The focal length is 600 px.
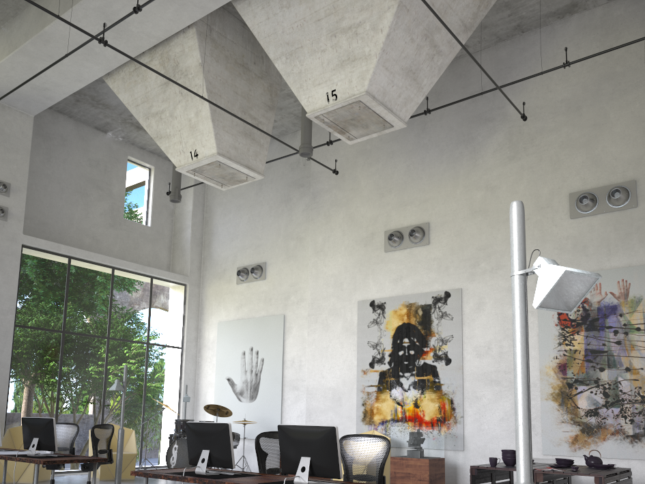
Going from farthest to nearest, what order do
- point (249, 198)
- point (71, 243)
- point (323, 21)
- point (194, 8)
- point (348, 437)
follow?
point (249, 198)
point (71, 243)
point (194, 8)
point (323, 21)
point (348, 437)

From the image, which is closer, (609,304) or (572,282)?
(609,304)

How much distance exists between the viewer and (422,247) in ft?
39.8

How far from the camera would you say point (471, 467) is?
24.1ft

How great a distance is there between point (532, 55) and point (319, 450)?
30.3 ft

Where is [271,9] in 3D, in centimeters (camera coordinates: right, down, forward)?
(-79, -353, 987)

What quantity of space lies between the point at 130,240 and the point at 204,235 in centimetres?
208

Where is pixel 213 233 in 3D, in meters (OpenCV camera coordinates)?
(-3.02, -0.23, 16.82)

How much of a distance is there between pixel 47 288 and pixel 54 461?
25505 mm

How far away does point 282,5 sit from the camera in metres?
9.75

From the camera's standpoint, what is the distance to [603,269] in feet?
32.6

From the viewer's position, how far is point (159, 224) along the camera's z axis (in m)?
16.9

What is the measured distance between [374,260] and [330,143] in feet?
8.37

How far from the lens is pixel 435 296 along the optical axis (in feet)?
38.2

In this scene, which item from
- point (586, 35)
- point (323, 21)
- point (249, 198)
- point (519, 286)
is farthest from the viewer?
point (249, 198)

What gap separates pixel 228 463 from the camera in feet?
19.5

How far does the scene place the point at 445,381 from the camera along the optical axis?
11047mm

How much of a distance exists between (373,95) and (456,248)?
385 cm

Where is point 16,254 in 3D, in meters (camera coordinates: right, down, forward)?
(-6.47, 0.26, 12.69)

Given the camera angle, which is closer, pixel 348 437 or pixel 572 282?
pixel 348 437

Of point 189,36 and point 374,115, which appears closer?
point 374,115

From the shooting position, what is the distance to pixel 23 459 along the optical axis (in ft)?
25.2

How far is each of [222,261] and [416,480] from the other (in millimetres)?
8719
